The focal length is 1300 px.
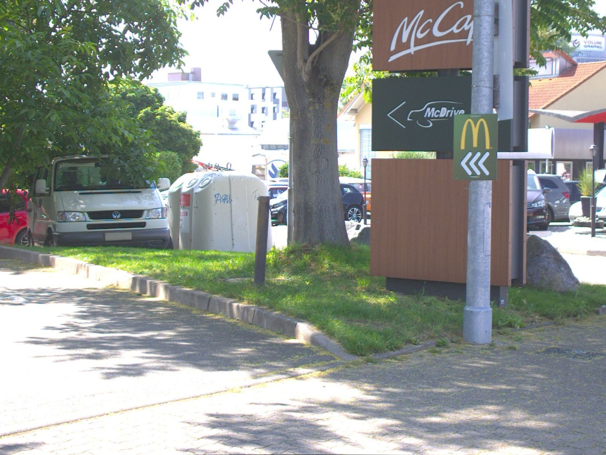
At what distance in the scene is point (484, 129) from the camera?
32.5 feet

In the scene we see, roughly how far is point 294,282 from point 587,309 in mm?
2710

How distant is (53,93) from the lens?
18787mm

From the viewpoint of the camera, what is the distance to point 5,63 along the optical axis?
20.8 m

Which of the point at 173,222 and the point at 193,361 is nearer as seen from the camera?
the point at 193,361

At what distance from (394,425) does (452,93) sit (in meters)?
5.00

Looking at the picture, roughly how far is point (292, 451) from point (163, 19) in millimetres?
16644

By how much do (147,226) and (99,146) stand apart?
160cm

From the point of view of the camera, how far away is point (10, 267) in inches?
615

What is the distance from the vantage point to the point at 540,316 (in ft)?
37.6

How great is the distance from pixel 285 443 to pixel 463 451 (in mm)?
886

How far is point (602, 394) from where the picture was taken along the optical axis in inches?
320

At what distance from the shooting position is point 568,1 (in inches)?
565

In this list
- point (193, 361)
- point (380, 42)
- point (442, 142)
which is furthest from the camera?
point (380, 42)

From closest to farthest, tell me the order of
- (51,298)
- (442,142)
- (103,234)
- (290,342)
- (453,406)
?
(453,406) < (290,342) < (442,142) < (51,298) < (103,234)

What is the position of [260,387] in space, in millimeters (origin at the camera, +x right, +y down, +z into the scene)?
(-262, 978, 7979)

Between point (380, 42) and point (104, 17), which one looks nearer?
point (380, 42)

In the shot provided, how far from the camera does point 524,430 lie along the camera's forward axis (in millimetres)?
7064

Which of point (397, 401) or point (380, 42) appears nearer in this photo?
point (397, 401)

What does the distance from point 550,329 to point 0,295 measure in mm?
5343

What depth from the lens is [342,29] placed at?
12968mm

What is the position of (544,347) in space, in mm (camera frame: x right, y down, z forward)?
(1840, 909, 9901)

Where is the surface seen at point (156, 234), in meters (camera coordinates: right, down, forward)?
(-2.23, 0.10, 19.79)
